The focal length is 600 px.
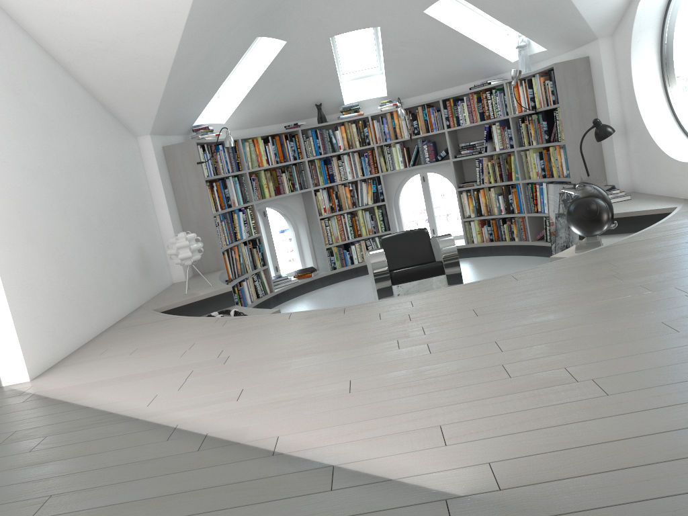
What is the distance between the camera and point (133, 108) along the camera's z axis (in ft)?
17.3

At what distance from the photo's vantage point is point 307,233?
26.1 feet

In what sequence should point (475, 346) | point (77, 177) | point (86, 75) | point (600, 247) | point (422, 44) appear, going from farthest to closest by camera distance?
point (422, 44), point (86, 75), point (77, 177), point (600, 247), point (475, 346)

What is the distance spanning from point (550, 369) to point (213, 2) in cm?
363

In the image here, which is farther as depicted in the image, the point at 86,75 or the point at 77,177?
the point at 86,75

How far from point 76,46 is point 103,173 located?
102 cm

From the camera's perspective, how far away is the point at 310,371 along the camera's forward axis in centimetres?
259

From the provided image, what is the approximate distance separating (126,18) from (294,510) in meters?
3.72

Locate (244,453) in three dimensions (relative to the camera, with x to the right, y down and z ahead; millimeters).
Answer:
(-326, 699, 1947)

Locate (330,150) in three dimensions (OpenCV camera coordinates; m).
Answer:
(-0.17, -1.16, 7.71)

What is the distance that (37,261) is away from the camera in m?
3.70

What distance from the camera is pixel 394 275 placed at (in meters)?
5.58

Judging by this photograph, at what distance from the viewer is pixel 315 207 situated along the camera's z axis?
7.62m

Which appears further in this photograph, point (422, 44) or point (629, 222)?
point (422, 44)

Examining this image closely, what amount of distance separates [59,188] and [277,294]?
3.44m

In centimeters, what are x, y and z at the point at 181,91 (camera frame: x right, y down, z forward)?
(-150, -137, 549)

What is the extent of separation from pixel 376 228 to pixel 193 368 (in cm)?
511

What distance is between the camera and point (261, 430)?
82.7 inches

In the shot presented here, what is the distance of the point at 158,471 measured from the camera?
195 centimetres

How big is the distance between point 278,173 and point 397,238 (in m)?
2.06

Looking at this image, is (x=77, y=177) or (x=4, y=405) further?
(x=77, y=177)

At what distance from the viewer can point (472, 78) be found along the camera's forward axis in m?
7.38

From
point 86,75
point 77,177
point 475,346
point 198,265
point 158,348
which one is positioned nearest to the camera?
point 475,346
